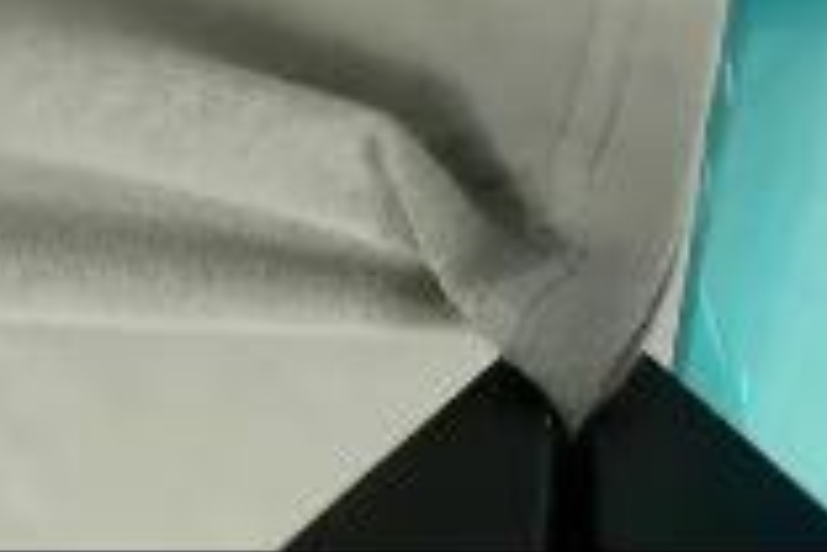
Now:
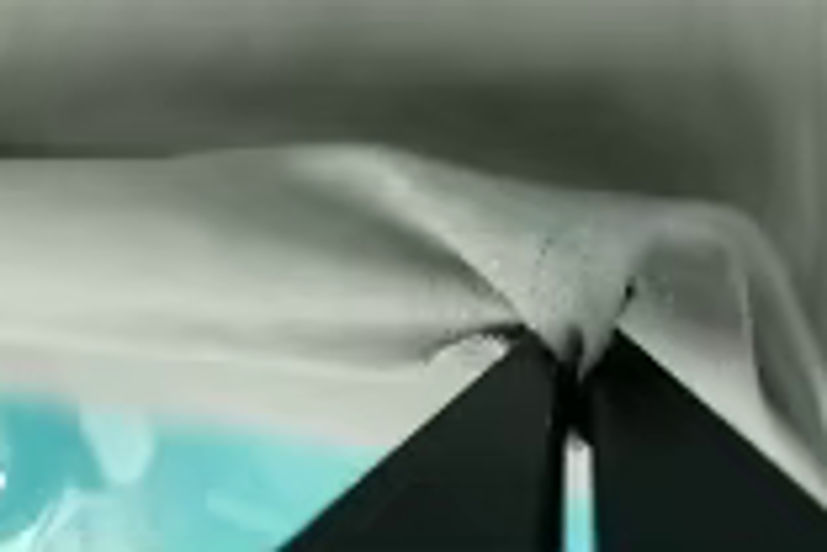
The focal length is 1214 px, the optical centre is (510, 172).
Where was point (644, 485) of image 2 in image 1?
on the gripper
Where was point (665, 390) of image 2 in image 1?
on the gripper
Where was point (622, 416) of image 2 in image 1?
on the gripper
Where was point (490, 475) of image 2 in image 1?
on the gripper
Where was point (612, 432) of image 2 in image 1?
on the gripper
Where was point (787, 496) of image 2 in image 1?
on the gripper
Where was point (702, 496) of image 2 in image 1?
on the gripper
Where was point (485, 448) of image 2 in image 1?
on the gripper
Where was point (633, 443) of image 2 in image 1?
on the gripper
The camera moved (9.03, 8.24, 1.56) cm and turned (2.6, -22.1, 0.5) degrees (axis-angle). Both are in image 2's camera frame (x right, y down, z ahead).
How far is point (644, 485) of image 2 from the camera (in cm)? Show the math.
In image 1: it moves with the camera, so can't triangulate
Depth by eye ≈ 11.8 cm
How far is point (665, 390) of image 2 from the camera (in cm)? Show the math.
In image 1: it moves with the camera, so can't triangulate
Depth by eye ≈ 14.0 cm
